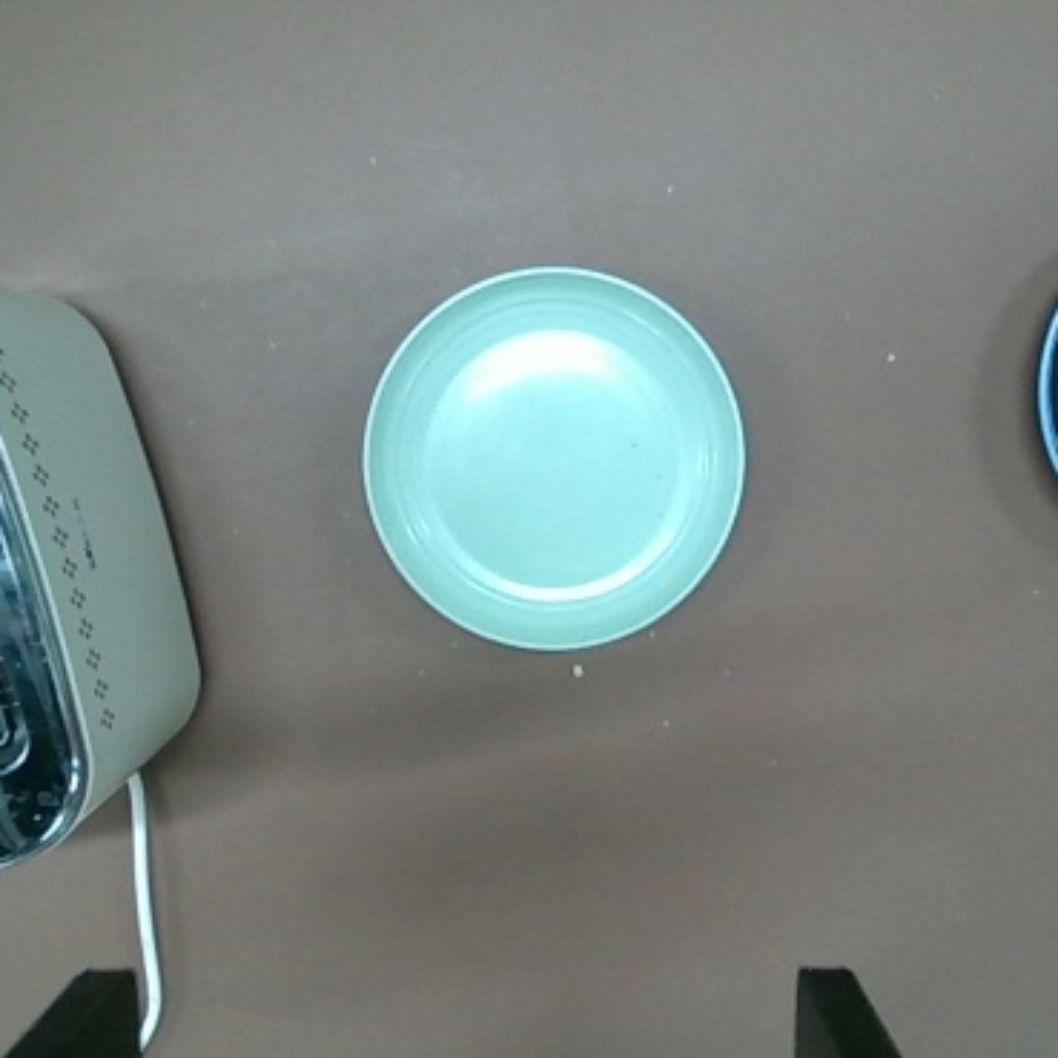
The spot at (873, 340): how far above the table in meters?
0.000 meters.

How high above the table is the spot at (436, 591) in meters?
0.019 meters.

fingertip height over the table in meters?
0.452 meters.

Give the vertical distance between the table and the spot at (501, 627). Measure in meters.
0.017 meters.

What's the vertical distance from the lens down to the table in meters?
0.605 meters.

